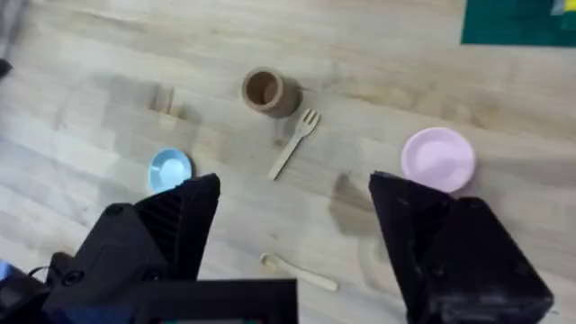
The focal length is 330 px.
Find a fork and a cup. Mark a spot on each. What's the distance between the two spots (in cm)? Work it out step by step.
Fork: pixel (294, 143), depth ≈ 45.8 cm
Cup: pixel (265, 92), depth ≈ 46.8 cm
Gap in the image plane ≈ 8.4 cm
Depth gap = 46.8 - 45.8 = 1.0 cm
Distance = sqrt(gap in the image plane^2 + depth gap^2) = sqrt(8.4^2 + 1.0^2) = 8.5 cm
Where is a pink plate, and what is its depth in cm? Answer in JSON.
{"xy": [437, 157], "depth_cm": 39.4}
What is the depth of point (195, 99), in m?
0.518
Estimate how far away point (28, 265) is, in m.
0.614
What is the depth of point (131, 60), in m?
0.567
